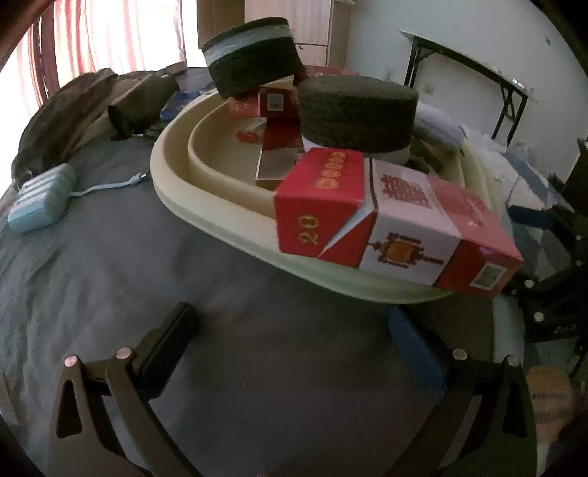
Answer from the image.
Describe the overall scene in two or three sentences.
A pale, rounded container filled with red boxes and dark cylindrical items sits on a surface covered in dark grey material. Parts of black grippers show at the bottom and right edges, and a light blue object lies to the left. In the background are a pale wall, a table with dark legs and a bright curtained area.
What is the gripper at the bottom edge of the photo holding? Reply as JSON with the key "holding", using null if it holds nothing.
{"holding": null}
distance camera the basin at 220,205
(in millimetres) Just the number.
91
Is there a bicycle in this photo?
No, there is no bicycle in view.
